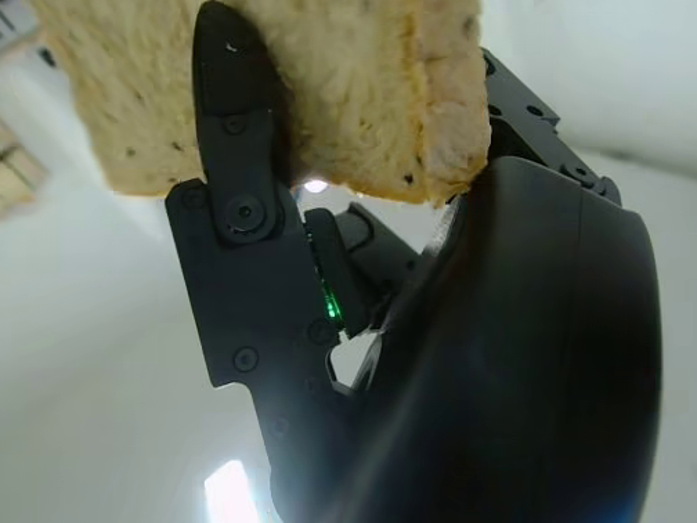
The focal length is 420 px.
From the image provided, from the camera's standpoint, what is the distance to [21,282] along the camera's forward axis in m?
2.83

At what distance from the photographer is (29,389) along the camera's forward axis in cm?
316.5

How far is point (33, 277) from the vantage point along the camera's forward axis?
2851 millimetres

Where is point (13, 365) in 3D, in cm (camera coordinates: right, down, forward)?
(-236.0, 73.4, 302.9)

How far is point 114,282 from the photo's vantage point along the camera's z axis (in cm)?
315.3

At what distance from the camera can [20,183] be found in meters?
2.58

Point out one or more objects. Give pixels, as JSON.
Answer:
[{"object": "bread", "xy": [336, 38]}]

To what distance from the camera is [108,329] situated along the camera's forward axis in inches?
129.28

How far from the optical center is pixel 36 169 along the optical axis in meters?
2.60

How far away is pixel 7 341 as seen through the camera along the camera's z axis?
293.8cm
